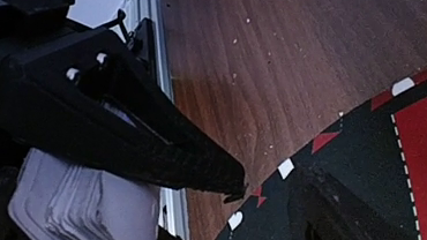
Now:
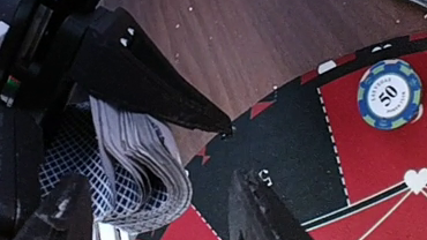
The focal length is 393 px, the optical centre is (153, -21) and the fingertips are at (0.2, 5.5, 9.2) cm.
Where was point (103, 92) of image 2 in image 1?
[33, 140]
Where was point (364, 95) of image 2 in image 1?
out of view
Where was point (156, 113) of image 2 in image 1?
[116, 169]
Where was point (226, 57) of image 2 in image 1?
[286, 76]
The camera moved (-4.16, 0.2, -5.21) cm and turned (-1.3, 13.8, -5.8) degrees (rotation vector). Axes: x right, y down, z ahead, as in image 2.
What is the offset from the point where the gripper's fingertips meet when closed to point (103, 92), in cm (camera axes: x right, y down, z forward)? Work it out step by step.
Match in image 1: (33, 140)
Lens distortion: large, but it mostly cancels out here
With the camera's turn undone = (33, 140) rotated by (1.3, -13.8, 5.8) degrees = (-97, 129)
Disparity in x = -97 - 103 = -200 px
Pixels from centre = -97 - 153 = -250 px
Depth = (focal length * move right - pixels from centre * move ahead) / disparity = (393 * (-4.16) - (-250) * (-5.21)) / (-200) = (-1634.88 - 1302.5) / (-200) = -2937.38 / (-200) = 14.7 cm
Right of the camera: about -1.9 cm
Down from the camera: about 4.4 cm
Offset = (right, down, depth) - fingertips = (-1.9, 4.4, 14.7) - (0.2, 5.5, 9.2) = (-2.1, -1.1, 5.5) cm
Would closing now pinch that exact spot? no
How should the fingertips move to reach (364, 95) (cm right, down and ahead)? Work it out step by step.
Match in image 1: out of view, so can't triangulate
Depth: about 20.5 cm
Right of the camera: about 12.6 cm
Down from the camera: about 6.9 cm
Offset = (right, down, depth) - fingertips = (12.6, 6.9, 20.5) - (0.2, 5.5, 9.2) = (12.4, 1.4, 11.3) cm
Would closing now pinch that exact spot? no
